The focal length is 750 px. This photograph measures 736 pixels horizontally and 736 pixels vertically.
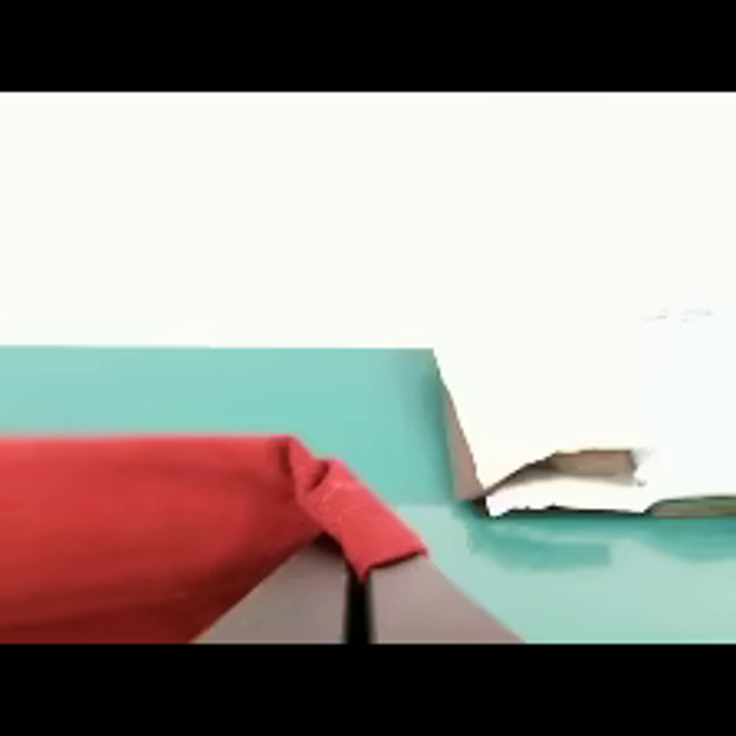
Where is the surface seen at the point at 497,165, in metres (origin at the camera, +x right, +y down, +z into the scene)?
(0.150, -0.205, 0.635)

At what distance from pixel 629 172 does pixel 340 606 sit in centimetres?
62.7

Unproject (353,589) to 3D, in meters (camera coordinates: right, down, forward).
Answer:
(0.006, 0.032, 0.132)

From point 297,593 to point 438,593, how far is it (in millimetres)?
23

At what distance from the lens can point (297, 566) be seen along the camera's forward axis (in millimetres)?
129

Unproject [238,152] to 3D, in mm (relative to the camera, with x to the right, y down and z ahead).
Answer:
(-67, -212, 622)

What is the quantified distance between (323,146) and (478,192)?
13.7 cm

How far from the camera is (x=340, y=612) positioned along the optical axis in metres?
0.11

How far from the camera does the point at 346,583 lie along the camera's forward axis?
12.7 cm

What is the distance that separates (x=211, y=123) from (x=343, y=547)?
0.55 m

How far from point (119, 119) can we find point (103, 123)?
0.01m

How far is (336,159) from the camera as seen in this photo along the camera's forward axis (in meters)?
0.63

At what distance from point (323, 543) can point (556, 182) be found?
0.58 meters

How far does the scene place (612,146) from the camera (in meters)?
0.63

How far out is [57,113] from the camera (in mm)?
604

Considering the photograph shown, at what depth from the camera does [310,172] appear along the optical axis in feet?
2.07

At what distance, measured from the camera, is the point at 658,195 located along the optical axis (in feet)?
2.11

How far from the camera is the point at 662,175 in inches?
25.20
